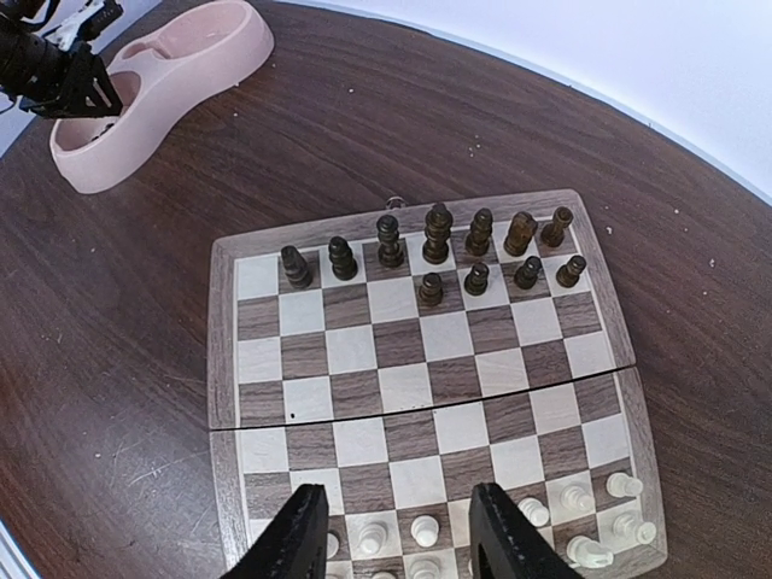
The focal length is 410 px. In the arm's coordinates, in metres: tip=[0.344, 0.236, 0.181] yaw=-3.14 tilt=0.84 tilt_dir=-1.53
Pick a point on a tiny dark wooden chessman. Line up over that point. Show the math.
Tiny dark wooden chessman: at (298, 274)
Going straight down, the gripper lands at: (409, 480)
Offset right in the image ~ -0.067 m
Offset up in the image ~ 0.125 m
Image right, in the arm's axes = (cos(yaw), sin(yaw)) = (cos(-3.14), sin(-3.14)) = (-1.000, -0.002)
Image up, in the arm's axes = (-sin(yaw), cos(yaw)) = (0.002, -1.000)
Move = offset right * image right + offset up * image up = -0.067 * (-1.000, -0.002) + 0.125 * (0.002, -1.000) = (0.067, -0.125) m
Goal = tip + move = (0.344, 0.236) + (0.067, -0.125) = (0.411, 0.111) m
Length of the move = sqrt(0.067**2 + (-0.125)**2) = 0.142 m
Already lined up (within 0.02 m)? 0.142 >= 0.02, so no
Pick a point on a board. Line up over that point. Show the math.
Board: at (331, 364)
Going straight down, the gripper lands at: (409, 480)
Offset right in the image ~ -0.048 m
Offset up in the image ~ 0.072 m
Image right, in the arm's axes = (cos(yaw), sin(yaw)) = (cos(-3.14), sin(-3.14)) = (-1.000, -0.002)
Image up, in the arm's axes = (-sin(yaw), cos(yaw)) = (0.002, -1.000)
Move = offset right * image right + offset up * image up = -0.048 * (-1.000, -0.002) + 0.072 * (0.002, -1.000) = (0.048, -0.072) m
Goal = tip + move = (0.344, 0.236) + (0.048, -0.072) = (0.392, 0.164) m
Length of the move = sqrt(0.048**2 + (-0.072)**2) = 0.087 m
Already lined up (within 0.02 m)? 0.087 >= 0.02, so no
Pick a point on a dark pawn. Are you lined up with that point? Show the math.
Dark pawn: at (341, 256)
Going straight down, the gripper lands at: (409, 480)
Offset right in the image ~ -0.038 m
Offset up in the image ~ 0.131 m
Image right, in the arm's axes = (cos(yaw), sin(yaw)) = (cos(-3.14), sin(-3.14)) = (-1.000, -0.002)
Image up, in the arm's axes = (-sin(yaw), cos(yaw)) = (0.002, -1.000)
Move = offset right * image right + offset up * image up = -0.038 * (-1.000, -0.002) + 0.131 * (0.002, -1.000) = (0.038, -0.131) m
Goal = tip + move = (0.344, 0.236) + (0.038, -0.131) = (0.382, 0.105) m
Length of the move = sqrt(0.038**2 + (-0.131)**2) = 0.136 m
Lined up (within 0.02 m)? 0.136 >= 0.02, so no
